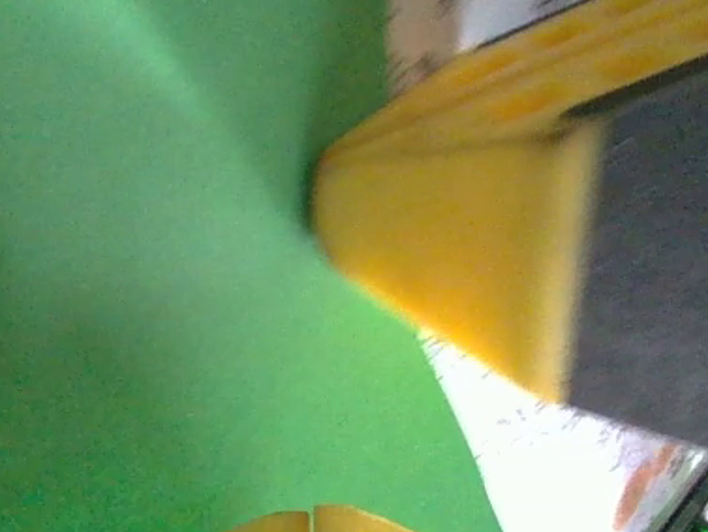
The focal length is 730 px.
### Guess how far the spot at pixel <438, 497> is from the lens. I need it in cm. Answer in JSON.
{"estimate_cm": 17.3}

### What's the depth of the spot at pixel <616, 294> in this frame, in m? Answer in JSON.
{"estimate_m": 0.085}

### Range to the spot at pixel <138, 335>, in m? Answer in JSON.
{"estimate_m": 0.088}

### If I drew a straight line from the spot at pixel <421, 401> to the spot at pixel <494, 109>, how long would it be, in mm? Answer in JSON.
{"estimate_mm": 76}

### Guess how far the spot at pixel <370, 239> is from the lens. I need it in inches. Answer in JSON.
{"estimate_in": 3.9}

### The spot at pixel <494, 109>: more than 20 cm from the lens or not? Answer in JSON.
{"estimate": false}

